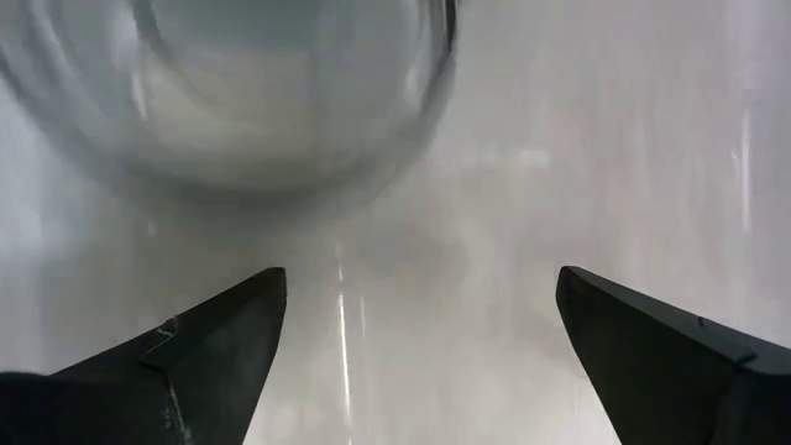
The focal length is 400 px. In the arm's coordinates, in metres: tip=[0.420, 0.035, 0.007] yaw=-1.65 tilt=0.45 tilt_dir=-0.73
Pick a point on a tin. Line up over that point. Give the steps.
Tin: pixel (235, 85)
Where the gripper would land: (406, 280)
Gap right in the picture ~ -0.052 m
Gap up in the picture ~ 0.055 m
Picture right, in the arm's axes = (cos(yaw), sin(yaw)) = (cos(-1.65), sin(-1.65)) = (-0.079, -0.997)
Picture up, in the arm's axes = (-sin(yaw), cos(yaw)) = (0.997, -0.079)
Move = gap right * picture right + gap up * picture up = -0.052 * (-0.079, -0.997) + 0.055 * (0.997, -0.079) = (0.059, 0.047) m
Goal = tip + move = (0.420, 0.035) + (0.059, 0.047) = (0.479, 0.082) m
Distance to move = sqrt(0.059**2 + 0.047**2) = 0.075 m
Lined up already (within 0.02 m)? 0.075 >= 0.02, so no
